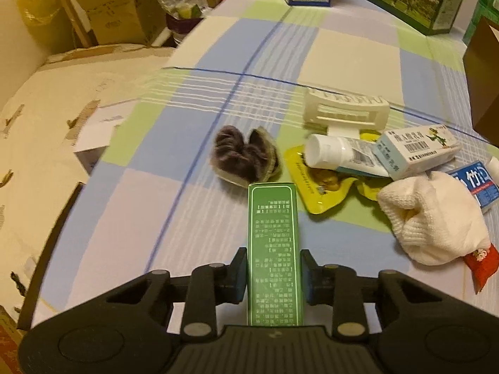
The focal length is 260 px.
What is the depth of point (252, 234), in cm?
15.0
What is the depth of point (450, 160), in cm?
27.0
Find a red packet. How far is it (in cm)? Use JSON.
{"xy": [484, 261], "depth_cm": 18.6}
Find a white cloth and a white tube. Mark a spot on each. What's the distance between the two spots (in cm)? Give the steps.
White cloth: pixel (437, 214), depth ≈ 17.0 cm
White tube: pixel (337, 153), depth ≈ 20.6 cm
Gap across the image ≈ 8.6 cm
Depth gap = 20.6 - 17.0 = 3.6 cm
Straight-line distance = √(gap across the image² + depth gap²) = √(8.6² + 3.6²) = 9.3 cm
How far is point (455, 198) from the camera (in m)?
0.191
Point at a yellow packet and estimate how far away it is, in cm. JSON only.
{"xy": [317, 186], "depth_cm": 22.7}
